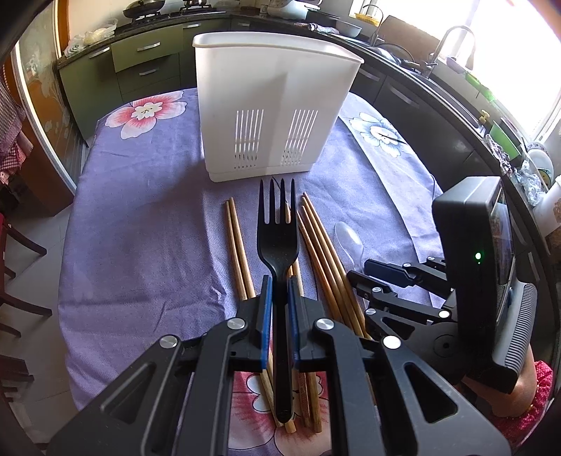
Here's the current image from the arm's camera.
The distance between the camera and the black fork seen at 278,239 comes out to 0.13 metres.
The image puts the white utensil holder seen at 274,105 at a depth of 0.16 metres.
The distance between the lens and the spot at pixel 197,184 is 0.23 metres.
Measured point to point, the white utensil holder seen at 274,105 and the black fork seen at 278,239 are 0.12 metres apart.
Seen from the camera, the spot at pixel 320,390 lies at a depth of 0.15 metres.
Looking through the camera, the spot at pixel 390,275 is about 0.18 metres away.
